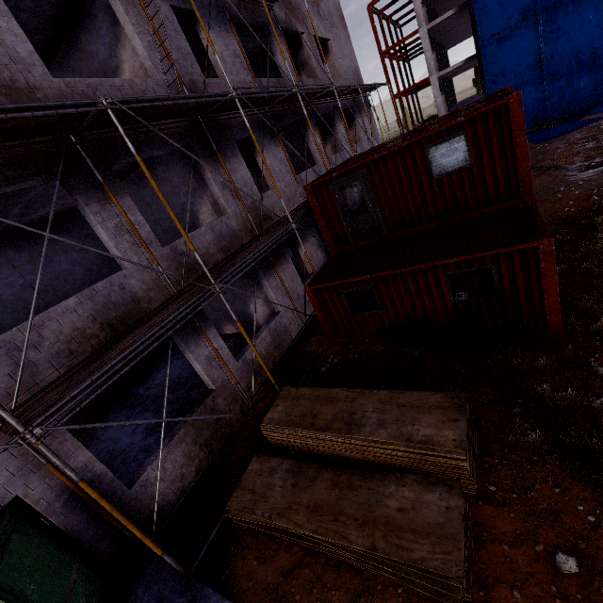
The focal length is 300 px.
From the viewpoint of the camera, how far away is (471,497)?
499 cm

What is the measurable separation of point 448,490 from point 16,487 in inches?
282

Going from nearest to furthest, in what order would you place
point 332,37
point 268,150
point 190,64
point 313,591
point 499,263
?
point 313,591 → point 499,263 → point 190,64 → point 268,150 → point 332,37

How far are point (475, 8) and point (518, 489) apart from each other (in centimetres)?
3514

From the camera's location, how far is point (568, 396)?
5.70 m

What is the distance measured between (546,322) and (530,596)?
5.25m

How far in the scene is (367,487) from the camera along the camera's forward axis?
5246 millimetres

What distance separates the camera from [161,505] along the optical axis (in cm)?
700

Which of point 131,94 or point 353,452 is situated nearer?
point 353,452

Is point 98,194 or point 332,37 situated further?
point 332,37

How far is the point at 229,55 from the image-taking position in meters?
11.1

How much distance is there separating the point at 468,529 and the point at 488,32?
3551 centimetres

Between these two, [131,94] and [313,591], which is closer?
[313,591]

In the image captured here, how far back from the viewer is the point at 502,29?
24.6 meters

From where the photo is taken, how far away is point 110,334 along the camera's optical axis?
6629 mm

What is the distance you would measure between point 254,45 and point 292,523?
21.0 m

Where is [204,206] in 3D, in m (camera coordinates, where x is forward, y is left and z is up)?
(10.89, 3.49, 3.42)

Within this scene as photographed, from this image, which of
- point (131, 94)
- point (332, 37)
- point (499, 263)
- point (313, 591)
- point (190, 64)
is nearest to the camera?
point (313, 591)

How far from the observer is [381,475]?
5332 millimetres

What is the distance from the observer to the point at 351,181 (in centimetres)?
955

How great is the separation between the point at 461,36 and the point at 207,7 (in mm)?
47505

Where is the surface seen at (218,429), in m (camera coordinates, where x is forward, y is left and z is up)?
(8.52, 2.36, -3.61)

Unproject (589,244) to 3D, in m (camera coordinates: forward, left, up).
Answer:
(9.60, -9.17, 1.82)
